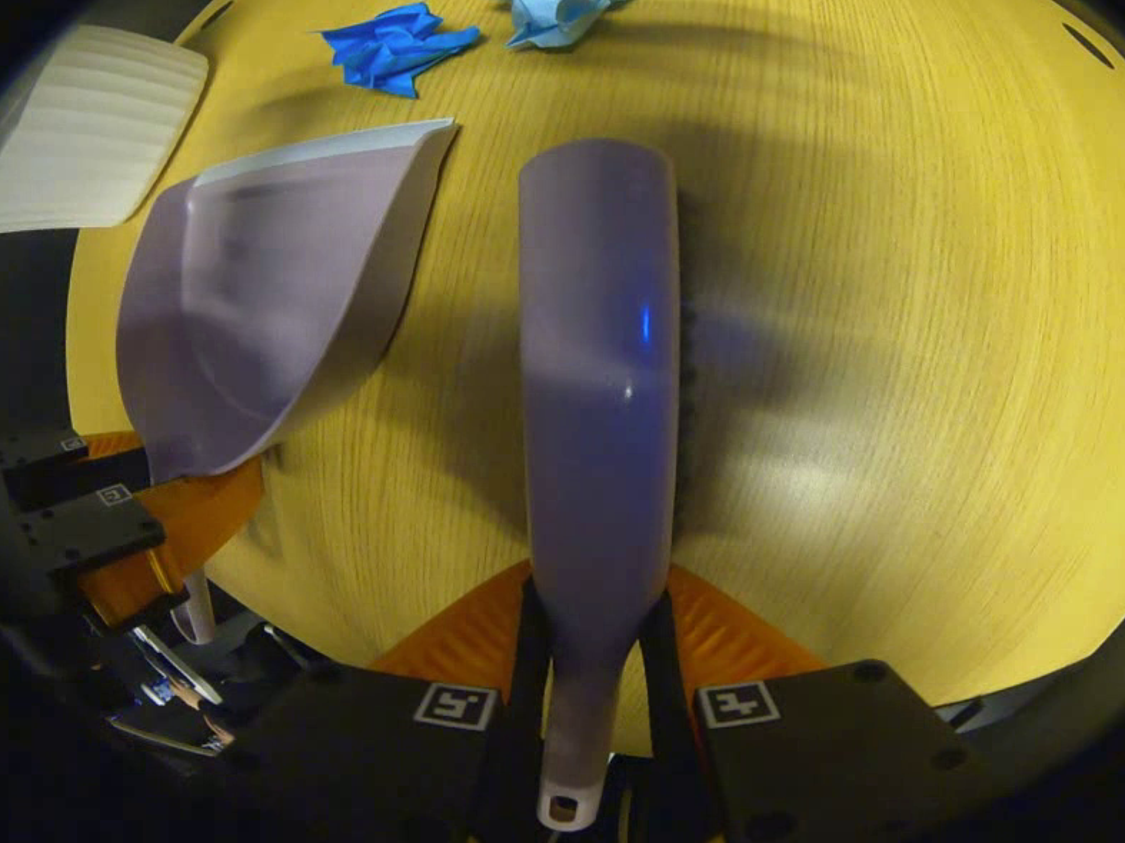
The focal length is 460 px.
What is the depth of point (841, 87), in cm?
10.3
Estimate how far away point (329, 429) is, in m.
0.169
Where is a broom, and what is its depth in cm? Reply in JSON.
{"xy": [602, 375], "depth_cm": 9.1}
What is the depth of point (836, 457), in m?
0.126
